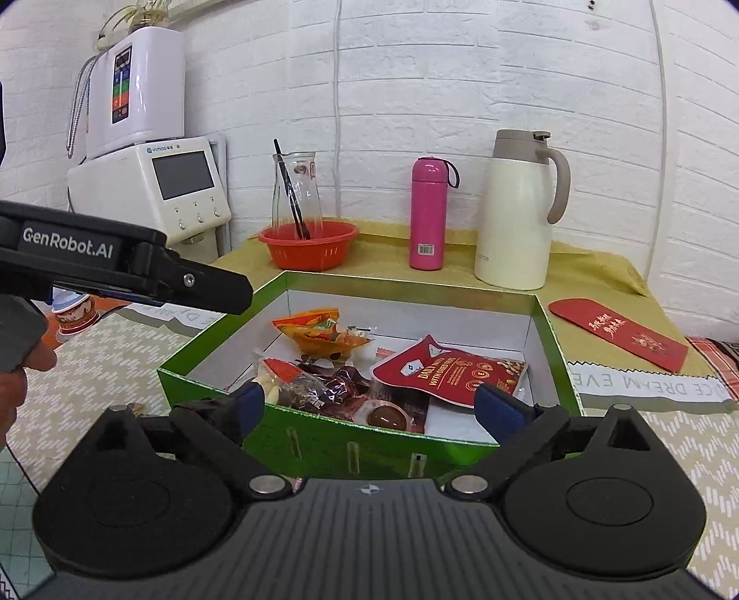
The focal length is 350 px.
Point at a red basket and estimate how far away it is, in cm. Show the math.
Position in the image: (324, 253)
Opposite edges: (269, 252), (350, 242)
Apparent span = √((350 - 269)² + (252 - 242)²) = 82 px
Real span ≈ 14.3 cm
Distance = focal length × real span / apparent span = 350 × 14.3 / 82 = 61.0 cm
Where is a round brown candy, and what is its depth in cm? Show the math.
Position in the image: (388, 417)
Opposite edges: (369, 413), (406, 419)
Apparent span = √((406 - 369)² + (419 - 413)²) = 37 px
Real span ≈ 2.7 cm
Distance = focal length × real span / apparent span = 350 × 2.7 / 37 = 25.5 cm
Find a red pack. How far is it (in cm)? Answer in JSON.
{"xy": [450, 374], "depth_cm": 26.5}
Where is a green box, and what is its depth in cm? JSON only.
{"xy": [299, 444], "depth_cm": 18.7}
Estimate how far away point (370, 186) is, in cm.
66.3
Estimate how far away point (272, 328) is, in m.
0.366
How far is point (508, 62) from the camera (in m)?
0.483
